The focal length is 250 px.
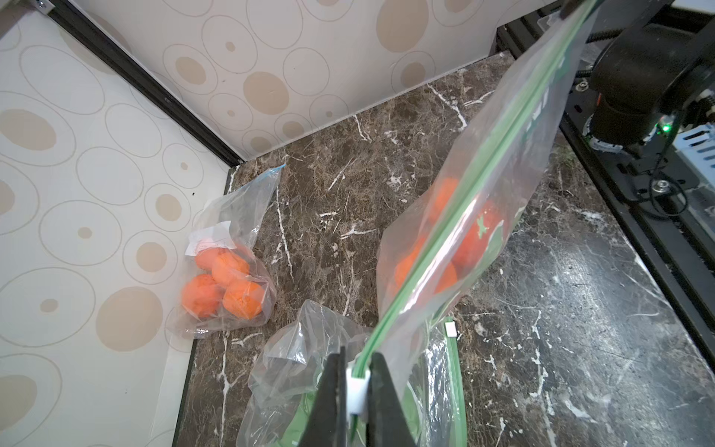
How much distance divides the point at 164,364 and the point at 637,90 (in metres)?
0.798

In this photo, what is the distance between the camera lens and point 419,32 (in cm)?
52.3

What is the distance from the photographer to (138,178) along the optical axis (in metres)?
0.516

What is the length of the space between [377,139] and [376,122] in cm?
4.5

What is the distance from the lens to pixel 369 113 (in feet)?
1.876

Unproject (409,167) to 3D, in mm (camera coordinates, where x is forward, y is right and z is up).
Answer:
(470, 102, 96)

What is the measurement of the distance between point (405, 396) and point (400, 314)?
9.84 inches

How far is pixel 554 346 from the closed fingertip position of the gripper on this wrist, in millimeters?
311

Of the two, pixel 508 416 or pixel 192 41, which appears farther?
pixel 192 41

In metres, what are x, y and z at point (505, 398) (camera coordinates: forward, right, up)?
(0.286, 0.172, -0.189)

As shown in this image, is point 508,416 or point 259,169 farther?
point 259,169

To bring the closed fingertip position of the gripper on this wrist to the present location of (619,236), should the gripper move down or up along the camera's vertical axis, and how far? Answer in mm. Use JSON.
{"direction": "up", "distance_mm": 35}

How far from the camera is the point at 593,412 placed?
0.256m

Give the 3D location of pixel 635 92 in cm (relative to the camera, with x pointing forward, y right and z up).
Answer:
(25.8, 29.1, 12.6)

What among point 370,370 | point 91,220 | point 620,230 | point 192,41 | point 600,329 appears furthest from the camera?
point 192,41

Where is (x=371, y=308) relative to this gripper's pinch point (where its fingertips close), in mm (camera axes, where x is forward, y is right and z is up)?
(293, 26, -75)

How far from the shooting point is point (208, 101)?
2.008 feet

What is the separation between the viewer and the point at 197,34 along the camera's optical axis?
497mm

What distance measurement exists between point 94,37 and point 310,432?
72.7 cm

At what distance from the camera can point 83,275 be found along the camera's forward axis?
0.409m

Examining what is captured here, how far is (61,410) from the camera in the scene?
0.354 meters

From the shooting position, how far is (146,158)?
0.539 metres

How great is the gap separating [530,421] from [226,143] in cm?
82.7

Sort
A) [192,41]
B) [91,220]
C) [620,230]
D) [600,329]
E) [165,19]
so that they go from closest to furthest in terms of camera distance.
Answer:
[600,329]
[620,230]
[91,220]
[165,19]
[192,41]

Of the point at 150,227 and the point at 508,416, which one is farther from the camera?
the point at 150,227

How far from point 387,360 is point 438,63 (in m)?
0.645

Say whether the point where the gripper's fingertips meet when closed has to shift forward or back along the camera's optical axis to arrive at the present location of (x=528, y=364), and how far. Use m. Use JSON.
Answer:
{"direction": "forward", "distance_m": 0.195}
